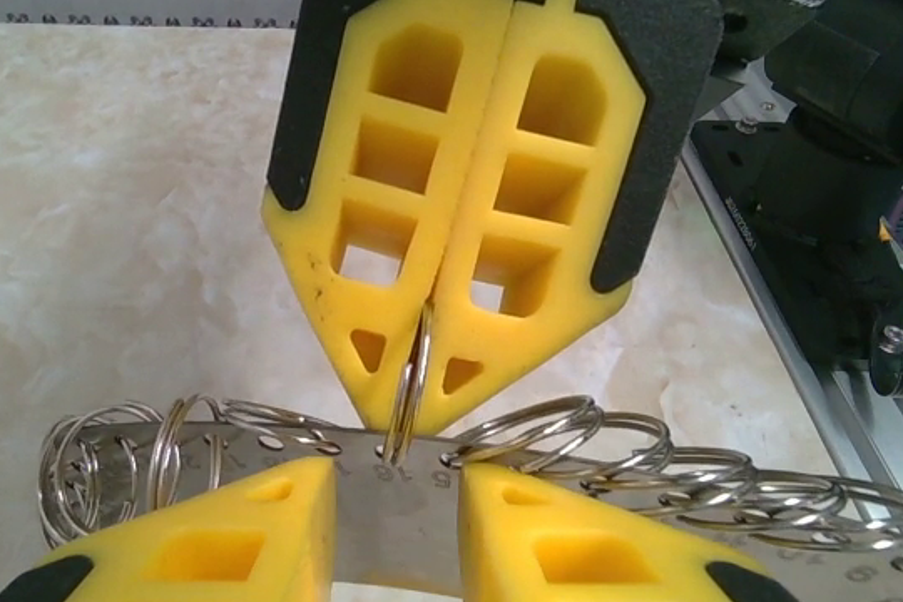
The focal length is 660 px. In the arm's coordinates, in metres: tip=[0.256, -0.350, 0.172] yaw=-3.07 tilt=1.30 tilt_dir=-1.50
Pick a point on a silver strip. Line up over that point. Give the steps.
Silver strip: pixel (392, 529)
Going straight down, the gripper lands at: (398, 522)
Error right in the image ≈ -0.001 m
Error up in the image ≈ 0.001 m
Image right, in the arm's axes = (cos(yaw), sin(yaw)) = (cos(-3.07), sin(-3.07)) = (-0.997, -0.072)
Image up, in the arm's axes = (-sin(yaw), cos(yaw)) = (0.072, -0.997)
Move = error right × image right + error up × image up = -0.001 × (-0.997, -0.072) + 0.001 × (0.072, -0.997) = (0.001, -0.001) m
New position = tip + move = (0.256, -0.350) + (0.001, -0.001) = (0.257, -0.351) m
Length of the move = √(0.001² + (-0.001)²) = 0.001 m
Lined up to begin with (within 0.02 m)? 0.001 < 0.02, so yes
